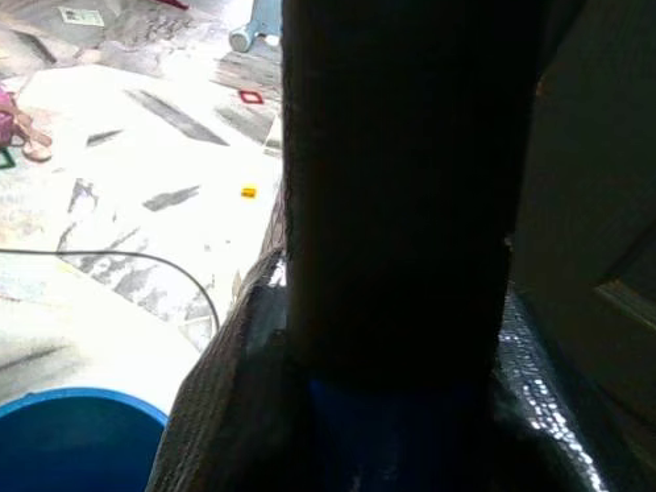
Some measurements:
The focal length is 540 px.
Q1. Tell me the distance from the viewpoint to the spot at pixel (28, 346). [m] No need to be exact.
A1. 0.92

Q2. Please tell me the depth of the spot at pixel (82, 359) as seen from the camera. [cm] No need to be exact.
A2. 93

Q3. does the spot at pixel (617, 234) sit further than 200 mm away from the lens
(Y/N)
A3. Y

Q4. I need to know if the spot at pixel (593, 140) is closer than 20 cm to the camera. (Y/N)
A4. N

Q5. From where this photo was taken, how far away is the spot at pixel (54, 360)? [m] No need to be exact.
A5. 0.91

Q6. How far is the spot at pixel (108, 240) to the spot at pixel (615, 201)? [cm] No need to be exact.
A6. 101

